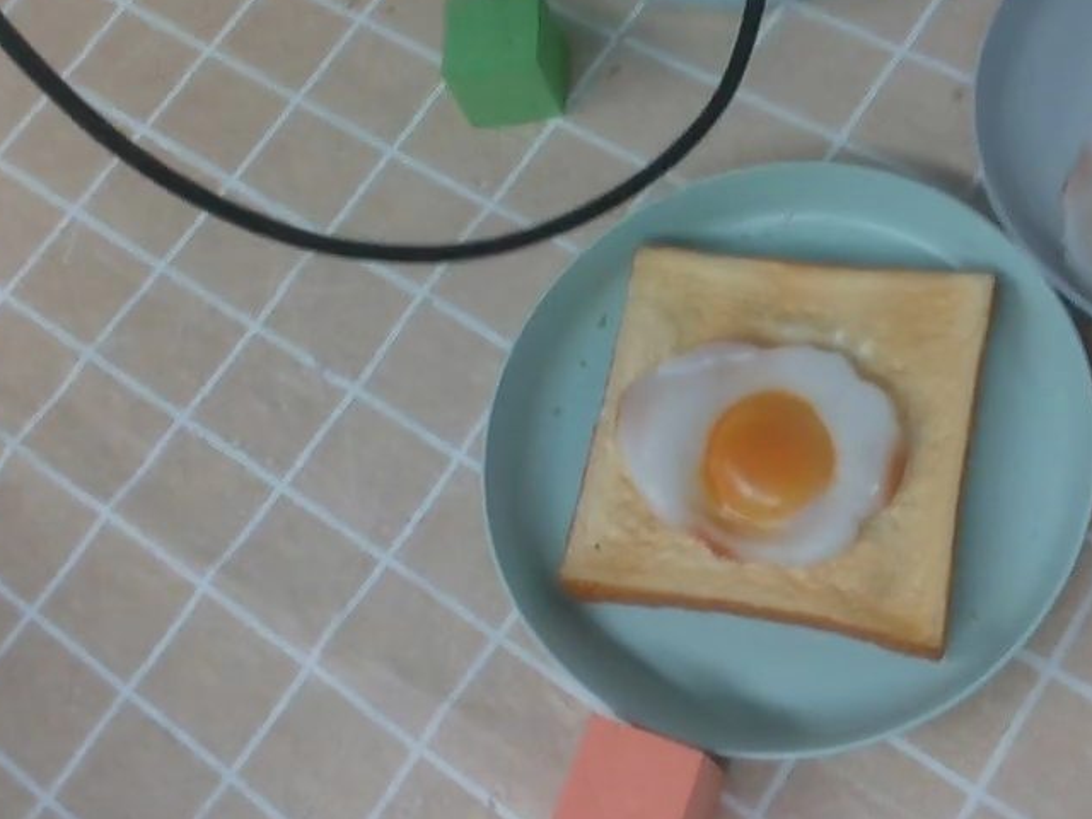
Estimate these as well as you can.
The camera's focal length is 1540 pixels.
[request] Is the mint-green plate at x=748, y=688 too wide to fit between gripper fingers that open to 44 cm?
[reply] no
[request] Would moving the mint-green plate at x=748, y=688 left or right bring it to the horizontal centre of the image?
[reply] left
